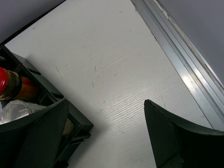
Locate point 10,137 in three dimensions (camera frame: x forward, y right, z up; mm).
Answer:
(63, -47, -25)

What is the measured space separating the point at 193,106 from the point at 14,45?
1.994ft

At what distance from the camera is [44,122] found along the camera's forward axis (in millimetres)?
96

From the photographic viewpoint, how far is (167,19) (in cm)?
36.6

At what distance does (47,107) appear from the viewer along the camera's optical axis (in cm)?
11.4

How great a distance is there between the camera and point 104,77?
35.5 centimetres

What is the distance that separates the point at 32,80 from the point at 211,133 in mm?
353

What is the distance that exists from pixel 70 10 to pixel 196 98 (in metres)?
0.45

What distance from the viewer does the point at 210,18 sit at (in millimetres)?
245

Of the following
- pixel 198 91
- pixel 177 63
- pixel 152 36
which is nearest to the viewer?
pixel 198 91

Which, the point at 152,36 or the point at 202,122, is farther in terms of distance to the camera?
the point at 152,36

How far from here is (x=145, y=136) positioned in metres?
0.29

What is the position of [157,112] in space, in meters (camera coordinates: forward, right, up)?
(0.108, 0.035, -0.022)

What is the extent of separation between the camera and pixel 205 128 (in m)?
0.07

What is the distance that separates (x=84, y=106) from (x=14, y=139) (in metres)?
0.29

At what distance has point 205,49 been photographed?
0.30 metres

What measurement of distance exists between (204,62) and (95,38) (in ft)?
0.91

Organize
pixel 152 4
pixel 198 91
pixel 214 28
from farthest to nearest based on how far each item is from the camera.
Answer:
1. pixel 152 4
2. pixel 198 91
3. pixel 214 28

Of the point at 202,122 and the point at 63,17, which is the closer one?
the point at 202,122

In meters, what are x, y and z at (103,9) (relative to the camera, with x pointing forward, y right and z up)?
(0.413, -0.024, 0.219)

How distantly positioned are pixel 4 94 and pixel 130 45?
0.29m

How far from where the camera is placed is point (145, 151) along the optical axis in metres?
0.28

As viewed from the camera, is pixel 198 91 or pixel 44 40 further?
pixel 44 40
